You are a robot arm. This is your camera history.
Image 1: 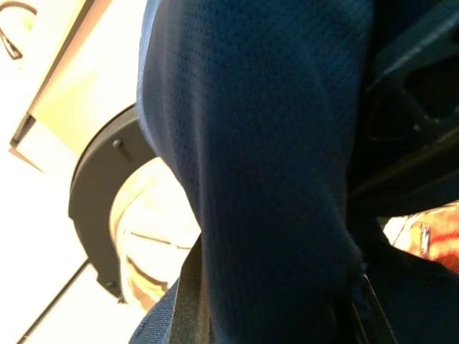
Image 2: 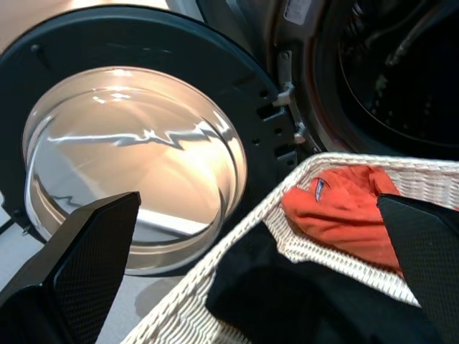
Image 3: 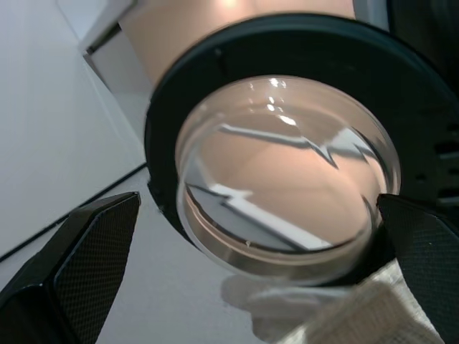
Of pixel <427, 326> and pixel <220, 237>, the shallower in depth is pixel <427, 326>.
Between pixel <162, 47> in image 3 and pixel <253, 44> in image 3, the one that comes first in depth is pixel <253, 44> in image 3.
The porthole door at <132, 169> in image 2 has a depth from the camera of 13.9 inches.
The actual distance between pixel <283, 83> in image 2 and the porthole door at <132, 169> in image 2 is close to 8.7 inches.
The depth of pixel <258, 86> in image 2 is 12.9 inches.
